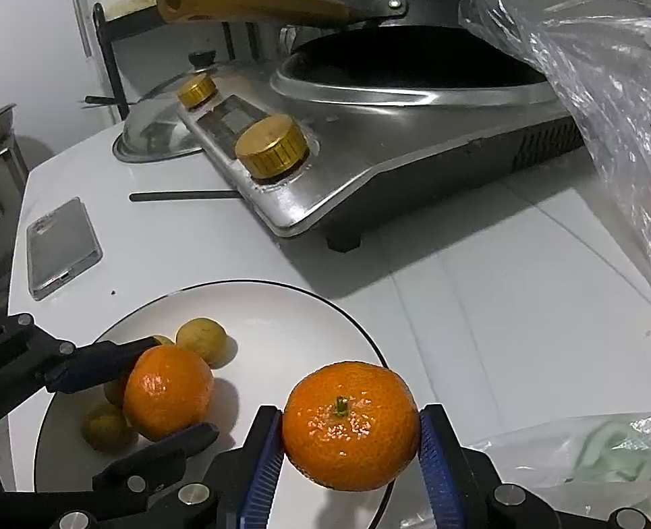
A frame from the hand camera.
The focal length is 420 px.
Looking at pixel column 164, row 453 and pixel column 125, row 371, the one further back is pixel column 125, row 371.
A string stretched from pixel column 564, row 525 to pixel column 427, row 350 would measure 15.2 centimetres.
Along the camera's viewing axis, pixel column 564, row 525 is 6.2 centimetres out.
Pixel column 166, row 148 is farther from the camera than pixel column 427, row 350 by 30.2 centimetres.
